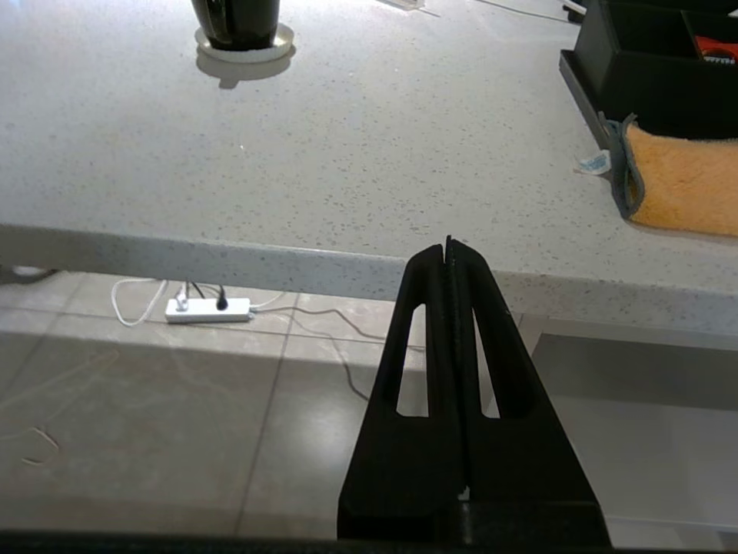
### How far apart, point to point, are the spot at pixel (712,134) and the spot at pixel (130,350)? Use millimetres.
1292 mm

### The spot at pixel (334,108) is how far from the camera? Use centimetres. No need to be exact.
44 cm

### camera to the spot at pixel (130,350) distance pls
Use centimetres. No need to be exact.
128 cm

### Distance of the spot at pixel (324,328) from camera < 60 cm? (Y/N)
N

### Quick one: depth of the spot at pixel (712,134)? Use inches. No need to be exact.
17 in

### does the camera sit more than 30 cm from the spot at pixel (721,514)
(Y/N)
Y

